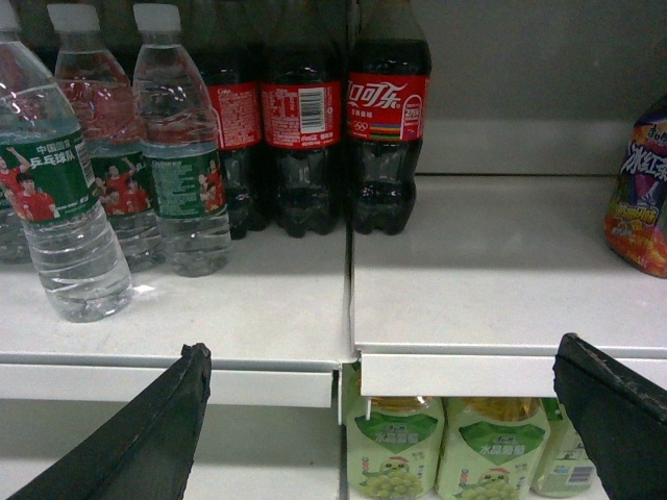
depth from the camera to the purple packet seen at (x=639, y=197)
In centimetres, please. approximately 37.2 cm
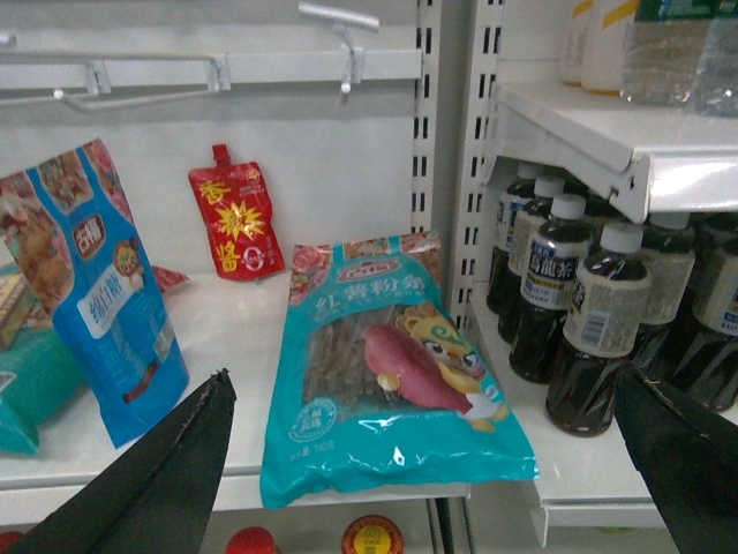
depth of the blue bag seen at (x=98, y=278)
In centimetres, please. approximately 34.8 cm
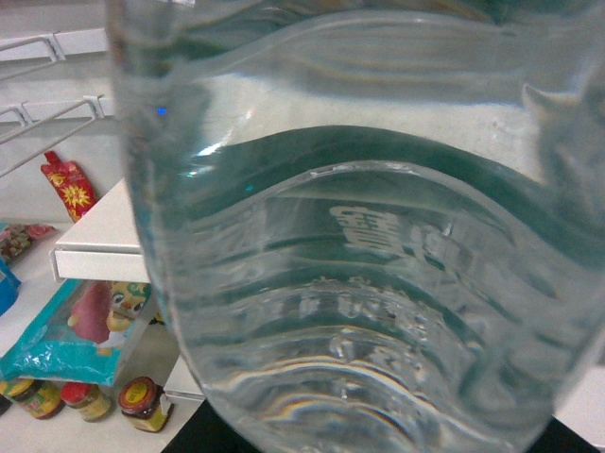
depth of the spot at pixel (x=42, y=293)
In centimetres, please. approximately 67.2 cm
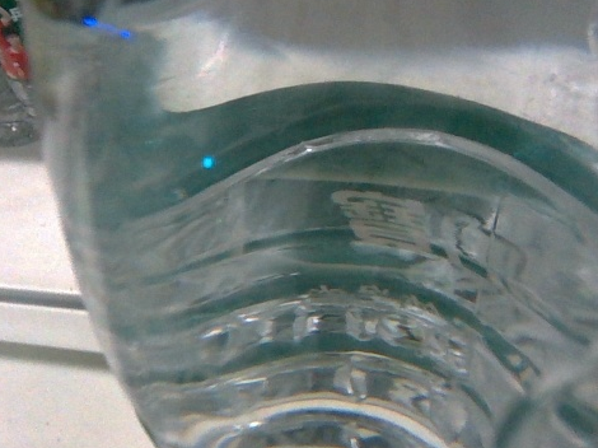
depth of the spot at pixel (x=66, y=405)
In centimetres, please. approximately 49.3 cm
